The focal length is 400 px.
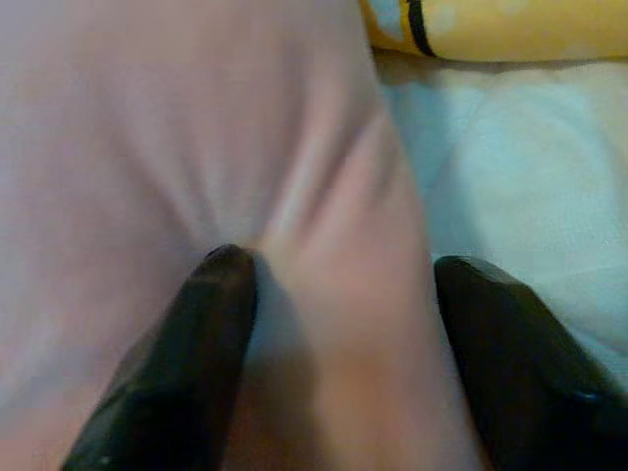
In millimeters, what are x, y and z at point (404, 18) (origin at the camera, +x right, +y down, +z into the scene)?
(36, -86, 156)

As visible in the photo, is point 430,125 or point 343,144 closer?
point 343,144

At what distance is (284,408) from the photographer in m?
0.09

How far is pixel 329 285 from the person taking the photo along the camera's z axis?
9.5 centimetres

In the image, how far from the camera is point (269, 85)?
97mm

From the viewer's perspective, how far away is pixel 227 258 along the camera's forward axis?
0.299ft

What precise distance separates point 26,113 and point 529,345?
0.11m

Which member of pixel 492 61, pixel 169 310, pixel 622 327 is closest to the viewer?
pixel 169 310

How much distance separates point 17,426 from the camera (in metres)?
0.08

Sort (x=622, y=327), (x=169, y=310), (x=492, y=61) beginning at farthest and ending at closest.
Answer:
(x=492, y=61) → (x=622, y=327) → (x=169, y=310)

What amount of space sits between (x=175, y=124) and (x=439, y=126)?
0.317ft

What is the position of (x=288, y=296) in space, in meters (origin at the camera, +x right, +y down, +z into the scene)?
(-0.006, 0.015, 0.097)

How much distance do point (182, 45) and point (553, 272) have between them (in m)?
0.11

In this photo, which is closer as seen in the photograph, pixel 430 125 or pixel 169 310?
pixel 169 310

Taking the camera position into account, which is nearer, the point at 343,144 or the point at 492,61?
the point at 343,144

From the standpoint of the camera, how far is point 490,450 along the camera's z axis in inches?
2.83

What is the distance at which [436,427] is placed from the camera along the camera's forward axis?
0.08 m

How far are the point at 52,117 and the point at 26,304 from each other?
0.04 meters

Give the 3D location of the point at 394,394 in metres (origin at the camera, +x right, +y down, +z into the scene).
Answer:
(0.016, 0.033, 0.080)

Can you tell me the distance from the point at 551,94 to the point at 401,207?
0.08 m

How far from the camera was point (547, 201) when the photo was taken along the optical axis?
117mm

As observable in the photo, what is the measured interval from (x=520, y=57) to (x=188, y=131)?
117 mm

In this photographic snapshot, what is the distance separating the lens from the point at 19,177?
0.09 meters
